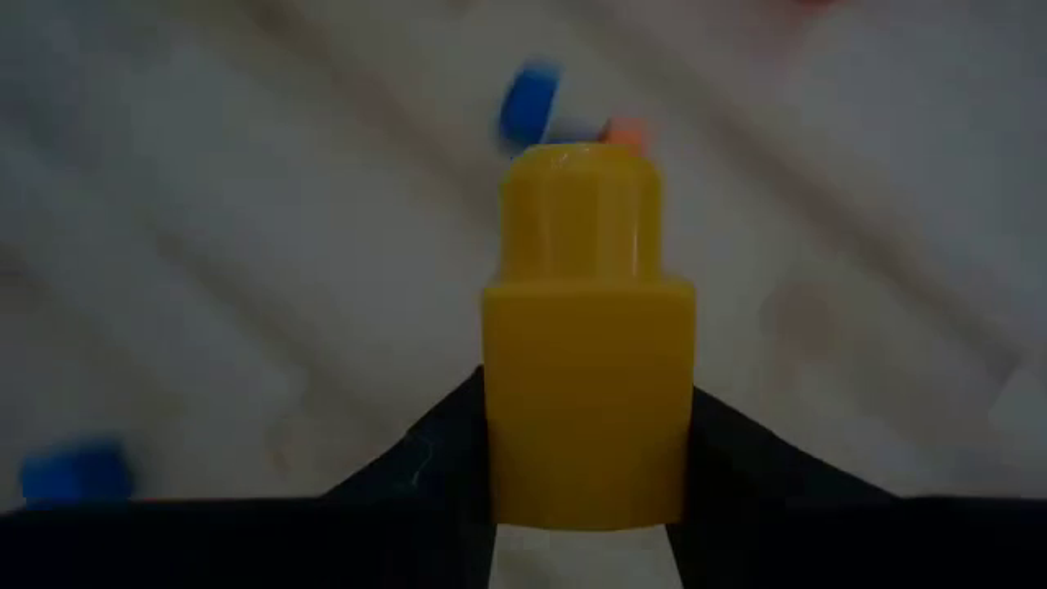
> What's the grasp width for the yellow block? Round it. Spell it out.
three centimetres
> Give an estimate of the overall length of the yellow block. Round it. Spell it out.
six centimetres
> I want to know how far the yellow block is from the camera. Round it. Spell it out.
eight centimetres
